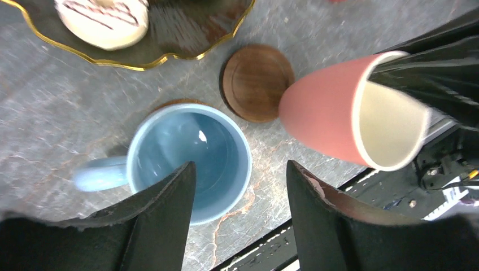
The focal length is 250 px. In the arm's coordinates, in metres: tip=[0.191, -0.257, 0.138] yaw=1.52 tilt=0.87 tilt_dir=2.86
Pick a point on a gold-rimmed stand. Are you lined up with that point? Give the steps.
Gold-rimmed stand: at (186, 31)
Spot straight below the gripper: (214, 149)
Error right in the image ≈ -0.026 m
Error up in the image ≈ 0.118 m
Image right, in the arm's axes = (cos(yaw), sin(yaw)) = (cos(1.52), sin(1.52)) = (0.051, 0.999)
Image up, in the arm's axes = (-sin(yaw), cos(yaw)) = (-0.999, 0.051)
Move = error right * image right + error up * image up = -0.026 * (0.051, 0.999) + 0.118 * (-0.999, 0.051) = (-0.119, -0.020) m
Target = tip + move = (0.191, -0.257) + (-0.119, -0.020) = (0.072, -0.277) m
Distance to move = sqrt((-0.119)^2 + (-0.020)^2) = 0.121 m
Lined up (within 0.02 m)? 0.121 >= 0.02, so no
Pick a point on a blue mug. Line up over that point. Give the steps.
Blue mug: at (189, 152)
Spot straight below the gripper: (214, 149)
Error right in the image ≈ -0.025 m
Error up in the image ≈ -0.003 m
Image right, in the arm's axes = (cos(yaw), sin(yaw)) = (cos(1.52), sin(1.52)) = (0.051, 0.999)
Image up, in the arm's axes = (-sin(yaw), cos(yaw)) = (-0.999, 0.051)
Move = error right * image right + error up * image up = -0.025 * (0.051, 0.999) + (-0.003) * (-0.999, 0.051) = (0.002, -0.025) m
Target = tip + move = (0.191, -0.257) + (0.002, -0.025) = (0.193, -0.282) m
Distance to move = sqrt(0.002^2 + (-0.025)^2) = 0.025 m
Already lined up (within 0.02 m)? 0.025 >= 0.02, so no
